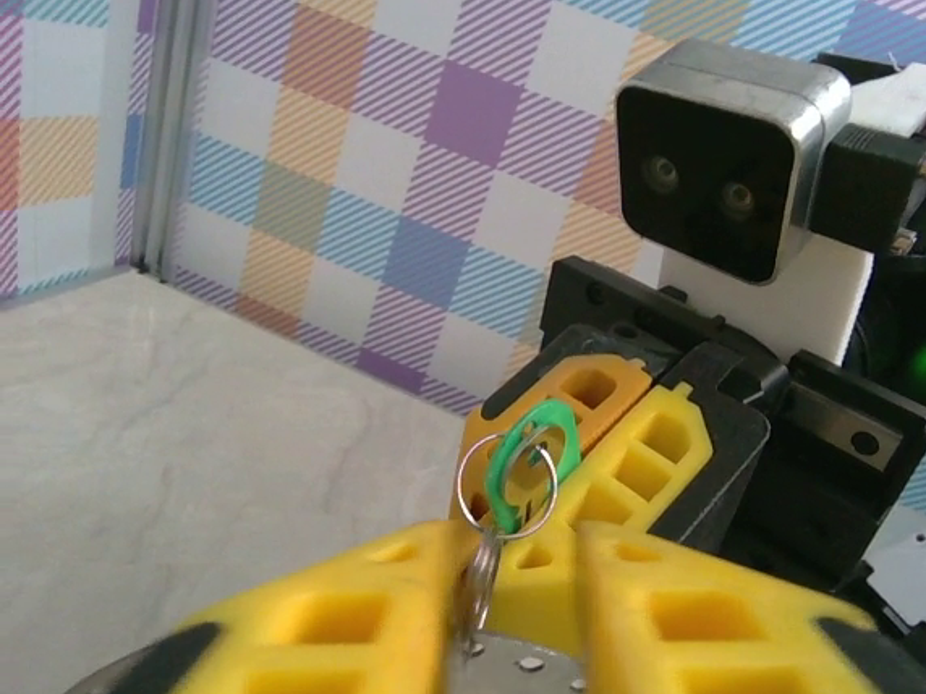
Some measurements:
How far is the green tag displaced sideways from the gripper fingers?
Answer: Right by 0.7 cm.
What is the forward (approach-axis) distance from the jaw tips to the green tag?
Answer: Around 3.0 cm.
